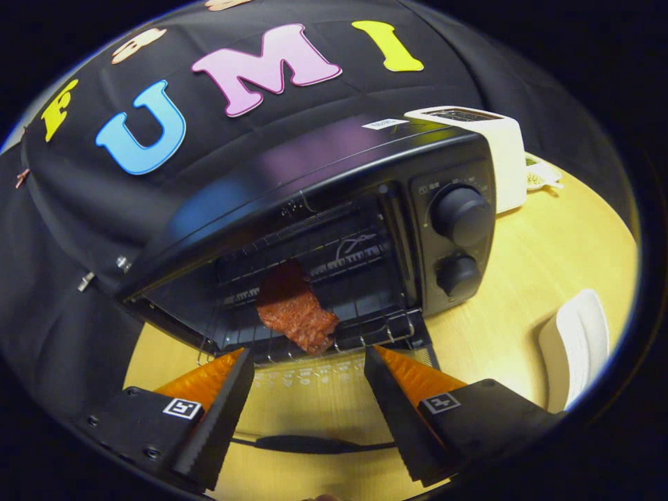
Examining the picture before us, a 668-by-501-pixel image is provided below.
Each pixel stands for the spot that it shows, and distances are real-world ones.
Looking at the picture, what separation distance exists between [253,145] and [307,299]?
541 millimetres

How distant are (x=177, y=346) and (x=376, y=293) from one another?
364 mm

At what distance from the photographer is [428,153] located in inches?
3.45

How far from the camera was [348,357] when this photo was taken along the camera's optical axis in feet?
0.657

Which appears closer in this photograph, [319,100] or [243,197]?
[243,197]

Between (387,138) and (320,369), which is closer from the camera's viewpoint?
(387,138)

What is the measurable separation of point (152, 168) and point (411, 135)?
27.98 inches

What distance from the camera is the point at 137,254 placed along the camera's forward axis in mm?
585

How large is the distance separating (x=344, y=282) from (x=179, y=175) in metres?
0.604

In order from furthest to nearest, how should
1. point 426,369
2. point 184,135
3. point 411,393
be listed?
point 184,135 → point 426,369 → point 411,393

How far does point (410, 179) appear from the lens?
0.095m

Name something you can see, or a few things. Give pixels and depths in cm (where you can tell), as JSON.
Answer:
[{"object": "table", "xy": [542, 271]}, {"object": "white plate", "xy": [577, 344]}, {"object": "black toaster oven", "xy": [340, 202], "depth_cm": 9.9}, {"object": "white toaster", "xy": [497, 156]}, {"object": "small dish", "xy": [538, 177]}, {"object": "wire rack", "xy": [368, 334]}]

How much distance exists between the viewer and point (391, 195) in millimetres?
101

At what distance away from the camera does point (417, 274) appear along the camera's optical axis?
0.144 metres

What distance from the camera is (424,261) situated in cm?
13.5

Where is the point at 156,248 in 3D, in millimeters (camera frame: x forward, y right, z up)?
(154, -153, 4)

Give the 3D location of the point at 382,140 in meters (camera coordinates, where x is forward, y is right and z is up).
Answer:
(0.114, 0.029, 0.072)

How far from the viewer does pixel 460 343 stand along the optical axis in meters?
0.172
